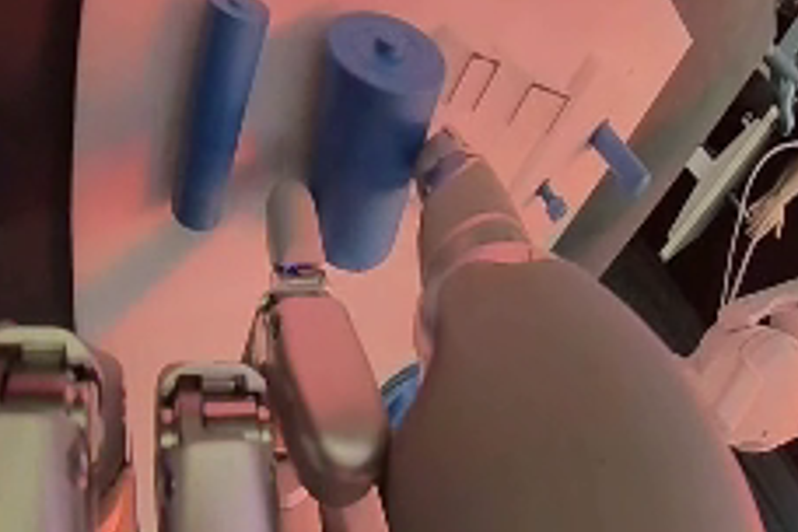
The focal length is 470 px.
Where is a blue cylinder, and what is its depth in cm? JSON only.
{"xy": [383, 75], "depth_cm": 11.1}
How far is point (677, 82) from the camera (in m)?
0.35
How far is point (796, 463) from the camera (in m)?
2.34
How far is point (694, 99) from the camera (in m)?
0.43
